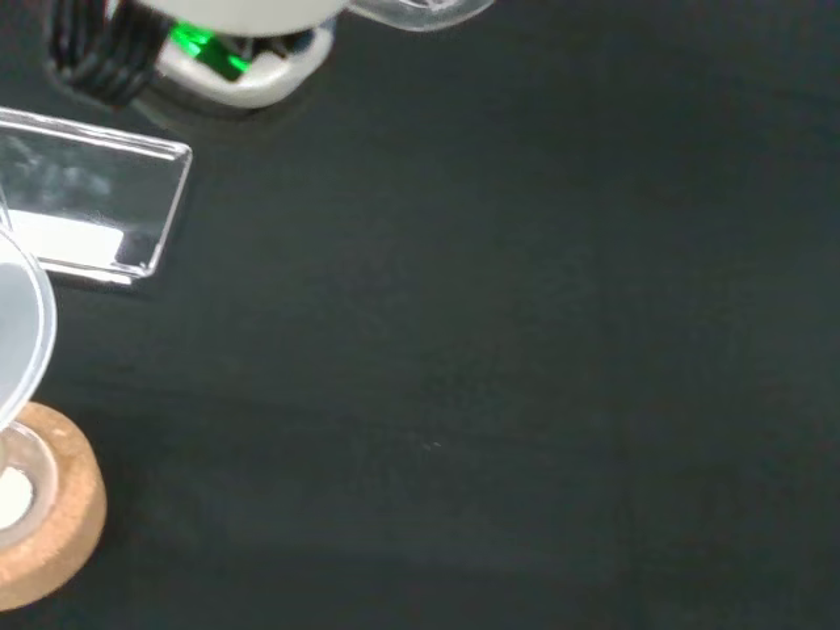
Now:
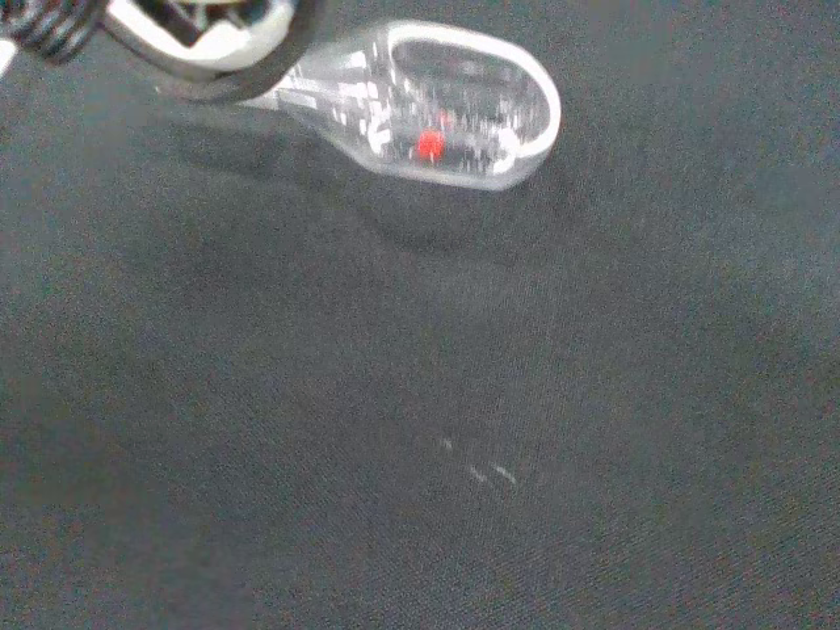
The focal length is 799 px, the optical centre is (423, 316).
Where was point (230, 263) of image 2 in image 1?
[295, 354]
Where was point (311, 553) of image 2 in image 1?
[359, 487]
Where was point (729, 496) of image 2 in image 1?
[540, 450]
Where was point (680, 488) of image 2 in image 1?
[519, 448]
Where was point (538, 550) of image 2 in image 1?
[461, 479]
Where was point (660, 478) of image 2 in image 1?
[510, 444]
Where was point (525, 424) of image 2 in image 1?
[449, 424]
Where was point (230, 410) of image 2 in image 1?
[308, 425]
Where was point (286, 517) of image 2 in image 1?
[344, 473]
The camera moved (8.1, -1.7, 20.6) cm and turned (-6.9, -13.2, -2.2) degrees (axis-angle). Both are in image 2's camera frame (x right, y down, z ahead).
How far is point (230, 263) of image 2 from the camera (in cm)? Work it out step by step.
Same point in image 1: (295, 354)
Lens distortion: small
With the camera's turn undone = (295, 354) rotated by (6.9, 13.2, 2.2) degrees = (481, 256)
Parallax in x = 481 - 230 = 251 px
Pixels from centre = 481 - 423 = 58 px
Depth = (focal length * move right - pixels from centre * move ahead) / parallax = (799 * 8.1 - 58 * 20.6) / 251 = (6471.9 - 1194.8) / 251 = 5277.1 / 251 = 21.0 cm
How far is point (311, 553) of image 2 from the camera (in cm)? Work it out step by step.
Same point in image 1: (359, 487)
Lens distortion: small
With the camera's turn undone = (359, 487) rotated by (6.9, 13.2, 2.2) degrees = (539, 390)
Parallax in x = 539 - 311 = 228 px
Pixels from centre = 539 - 423 = 116 px
Depth = (focal length * move right - pixels from centre * move ahead) / parallax = (799 * 8.1 - 116 * 20.6) / 228 = (6471.9 - 2389.6) / 228 = 4082.3 / 228 = 17.9 cm
